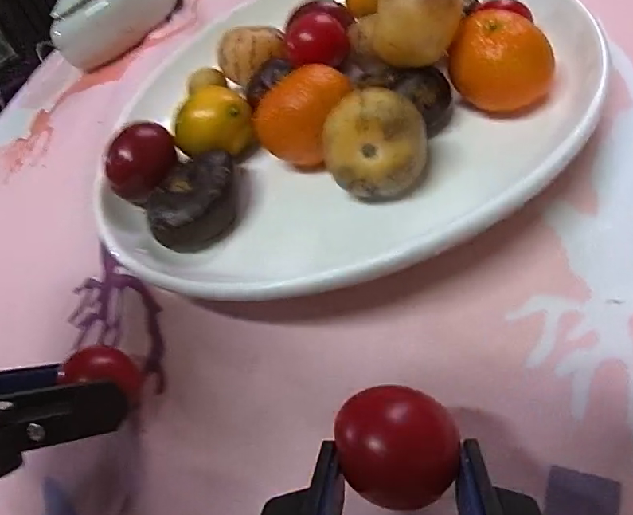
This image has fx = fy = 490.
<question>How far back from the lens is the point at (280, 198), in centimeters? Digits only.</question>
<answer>21.6</answer>
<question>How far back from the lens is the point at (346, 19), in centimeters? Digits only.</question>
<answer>24.3</answer>
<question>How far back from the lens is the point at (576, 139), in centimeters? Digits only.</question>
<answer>14.2</answer>
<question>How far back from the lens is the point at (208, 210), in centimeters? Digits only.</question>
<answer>20.1</answer>
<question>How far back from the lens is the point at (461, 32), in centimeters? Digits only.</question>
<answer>18.5</answer>
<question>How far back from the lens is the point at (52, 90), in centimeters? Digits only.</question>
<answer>47.3</answer>
